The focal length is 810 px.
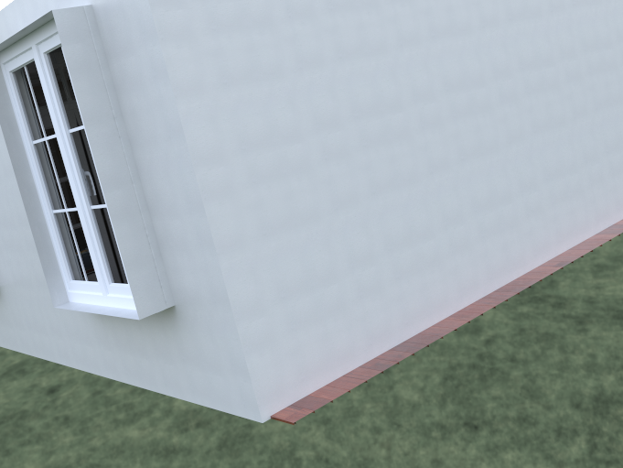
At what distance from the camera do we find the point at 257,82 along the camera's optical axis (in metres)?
4.92

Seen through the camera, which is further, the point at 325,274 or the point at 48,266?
the point at 48,266

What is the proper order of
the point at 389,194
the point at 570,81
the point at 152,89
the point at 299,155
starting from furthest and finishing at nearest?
the point at 570,81 → the point at 389,194 → the point at 299,155 → the point at 152,89

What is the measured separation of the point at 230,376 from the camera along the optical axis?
5047 millimetres

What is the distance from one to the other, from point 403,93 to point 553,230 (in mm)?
1942

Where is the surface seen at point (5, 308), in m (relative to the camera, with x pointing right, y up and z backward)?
(-3.11, -0.75, -8.35)

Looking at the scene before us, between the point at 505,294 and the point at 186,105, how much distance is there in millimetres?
2852

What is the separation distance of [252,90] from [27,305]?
398cm

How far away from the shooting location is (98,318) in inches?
254

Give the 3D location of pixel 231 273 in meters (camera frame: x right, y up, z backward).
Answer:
(-0.47, -0.23, -4.78)

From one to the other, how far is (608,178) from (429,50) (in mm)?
2405

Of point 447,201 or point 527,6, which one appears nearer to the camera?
point 447,201

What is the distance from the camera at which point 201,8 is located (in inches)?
184

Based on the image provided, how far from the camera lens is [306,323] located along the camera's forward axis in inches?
201

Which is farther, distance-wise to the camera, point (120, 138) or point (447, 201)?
point (447, 201)

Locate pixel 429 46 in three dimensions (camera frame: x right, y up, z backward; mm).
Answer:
(865, 1372, -5841)

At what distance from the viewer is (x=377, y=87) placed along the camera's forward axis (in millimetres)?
5519

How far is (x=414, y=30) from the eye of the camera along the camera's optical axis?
5753 mm

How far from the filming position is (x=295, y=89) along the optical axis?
5089 millimetres

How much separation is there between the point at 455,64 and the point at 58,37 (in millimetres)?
2841

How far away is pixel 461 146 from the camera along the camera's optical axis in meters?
6.02

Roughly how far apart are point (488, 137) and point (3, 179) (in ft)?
14.0

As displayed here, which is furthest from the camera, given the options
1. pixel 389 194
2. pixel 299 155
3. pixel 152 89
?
pixel 389 194
